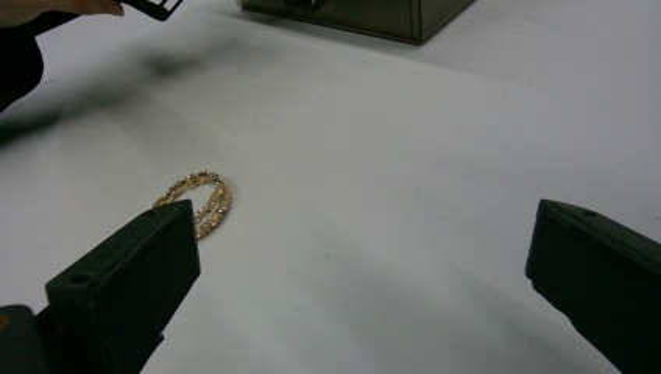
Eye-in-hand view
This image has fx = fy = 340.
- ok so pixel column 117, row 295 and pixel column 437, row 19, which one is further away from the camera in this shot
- Pixel column 437, row 19
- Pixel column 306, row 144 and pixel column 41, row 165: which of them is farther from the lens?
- Pixel column 41, row 165
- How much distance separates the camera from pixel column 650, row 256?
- Approx. 6.1 cm
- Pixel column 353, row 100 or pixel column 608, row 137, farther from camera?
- Pixel column 353, row 100
